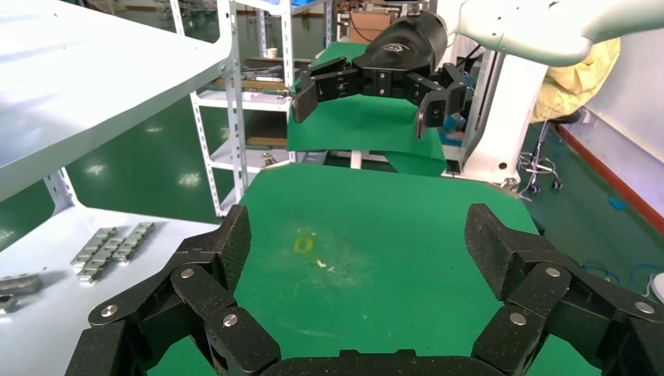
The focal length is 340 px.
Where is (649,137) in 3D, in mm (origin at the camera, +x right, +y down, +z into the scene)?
(2113, -366, 2255)

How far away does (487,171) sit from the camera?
73.48 inches

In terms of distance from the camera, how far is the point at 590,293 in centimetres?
9.9

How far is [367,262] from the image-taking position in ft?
1.821

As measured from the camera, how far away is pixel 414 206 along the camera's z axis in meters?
0.691

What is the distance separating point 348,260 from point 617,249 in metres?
2.042

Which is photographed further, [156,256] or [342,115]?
[342,115]

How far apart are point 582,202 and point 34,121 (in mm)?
2722

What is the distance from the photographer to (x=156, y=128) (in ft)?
8.814

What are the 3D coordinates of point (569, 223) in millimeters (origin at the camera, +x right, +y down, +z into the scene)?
(1430, 190, 2040)

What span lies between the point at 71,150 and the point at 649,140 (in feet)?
10.055

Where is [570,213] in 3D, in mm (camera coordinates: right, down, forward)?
(1498, 134, 2130)

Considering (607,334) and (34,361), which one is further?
(34,361)

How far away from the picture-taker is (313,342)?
432 mm

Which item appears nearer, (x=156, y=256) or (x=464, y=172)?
(x=156, y=256)

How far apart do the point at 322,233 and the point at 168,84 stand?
1.098 feet

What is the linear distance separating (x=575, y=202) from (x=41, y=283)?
267.4 centimetres

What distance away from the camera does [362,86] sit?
0.330 metres

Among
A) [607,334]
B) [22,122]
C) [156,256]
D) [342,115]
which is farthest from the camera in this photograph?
[342,115]

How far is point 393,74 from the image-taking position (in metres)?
0.311

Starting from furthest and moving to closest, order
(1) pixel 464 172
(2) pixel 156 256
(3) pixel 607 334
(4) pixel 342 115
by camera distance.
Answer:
1. (1) pixel 464 172
2. (4) pixel 342 115
3. (2) pixel 156 256
4. (3) pixel 607 334

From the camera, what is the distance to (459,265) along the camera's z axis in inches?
22.04

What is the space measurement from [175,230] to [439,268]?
569mm
